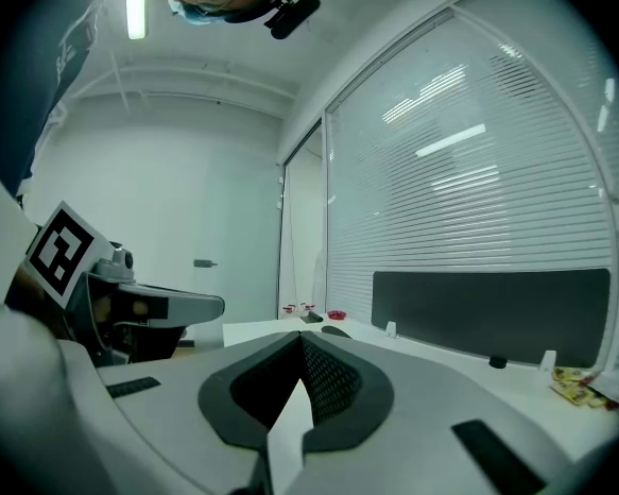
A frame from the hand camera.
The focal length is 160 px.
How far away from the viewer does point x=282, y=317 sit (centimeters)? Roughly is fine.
The depth is 188 cm.
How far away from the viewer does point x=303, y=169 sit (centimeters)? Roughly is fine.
The depth is 205 cm.
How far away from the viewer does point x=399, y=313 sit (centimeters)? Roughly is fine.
The depth is 54 cm.
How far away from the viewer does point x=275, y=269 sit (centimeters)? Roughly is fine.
The depth is 188 cm.
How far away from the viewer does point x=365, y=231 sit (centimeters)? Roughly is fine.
The depth is 79 cm.
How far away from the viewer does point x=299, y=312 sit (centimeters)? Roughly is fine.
The depth is 204 cm.
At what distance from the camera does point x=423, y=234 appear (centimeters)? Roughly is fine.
It's 54 cm away.
